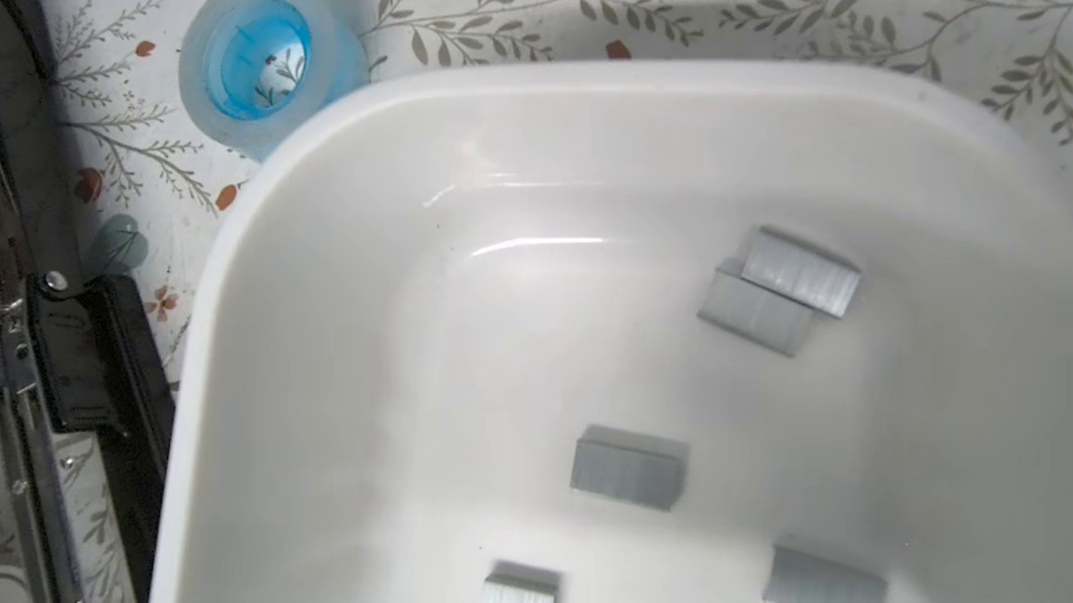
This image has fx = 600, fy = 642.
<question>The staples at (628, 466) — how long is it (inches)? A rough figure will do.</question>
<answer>1 inch</answer>
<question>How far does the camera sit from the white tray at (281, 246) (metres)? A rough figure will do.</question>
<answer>0.13 metres</answer>
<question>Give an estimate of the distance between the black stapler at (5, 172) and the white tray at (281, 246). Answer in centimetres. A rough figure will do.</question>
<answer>12 centimetres</answer>
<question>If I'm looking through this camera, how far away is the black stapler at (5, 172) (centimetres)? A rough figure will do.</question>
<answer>18 centimetres</answer>
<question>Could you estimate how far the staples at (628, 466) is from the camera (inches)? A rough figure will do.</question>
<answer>6 inches</answer>
